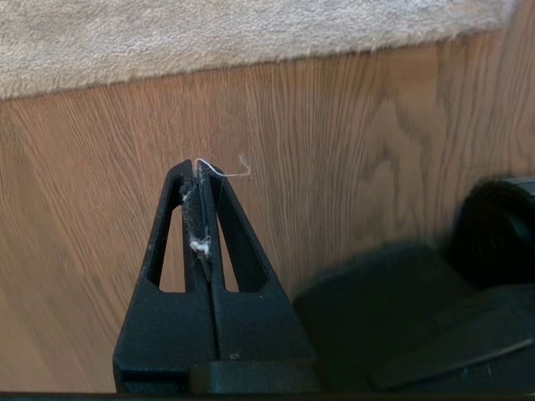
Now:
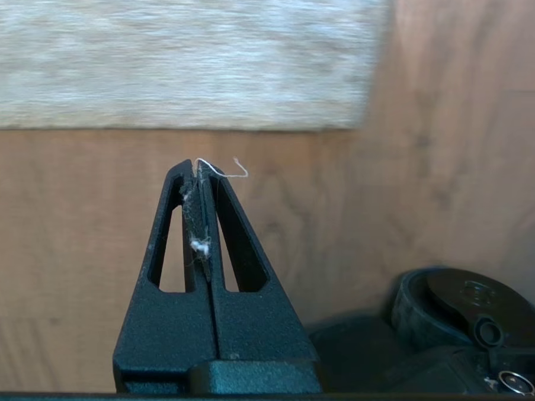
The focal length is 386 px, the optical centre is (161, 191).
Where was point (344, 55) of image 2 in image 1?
out of view
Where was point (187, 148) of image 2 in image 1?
[289, 80]
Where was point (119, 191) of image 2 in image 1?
[213, 138]
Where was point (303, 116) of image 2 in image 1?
[436, 24]
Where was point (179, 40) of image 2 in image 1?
out of view
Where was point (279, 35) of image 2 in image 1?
out of view
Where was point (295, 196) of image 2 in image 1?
[414, 118]
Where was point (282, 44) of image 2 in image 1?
out of view
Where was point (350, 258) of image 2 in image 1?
[472, 178]
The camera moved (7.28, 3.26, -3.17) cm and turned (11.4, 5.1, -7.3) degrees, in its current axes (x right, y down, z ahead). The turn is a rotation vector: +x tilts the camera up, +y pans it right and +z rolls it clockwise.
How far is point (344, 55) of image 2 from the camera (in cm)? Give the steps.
Match in image 1: out of view, so can't triangulate
Depth by eye ≈ 38.4 cm
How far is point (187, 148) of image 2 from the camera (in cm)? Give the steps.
Match in image 1: (289, 80)
Lens distortion: small
With the camera's turn undone = (289, 80) rotated by (-11.4, -5.1, 7.3) degrees = (256, 175)
Parallax in x = 256 − 187 = 69 px
Pixels from centre = 256 − 161 = 95 px
Depth = (focal length × move right − pixels from centre × move ahead) ÷ parallax = (386 × 7.28 − 95 × (-3.17)) ÷ 69 = (2810.08 − (-301.15)) ÷ 69 = 3111.23 ÷ 69 = 45.1 cm
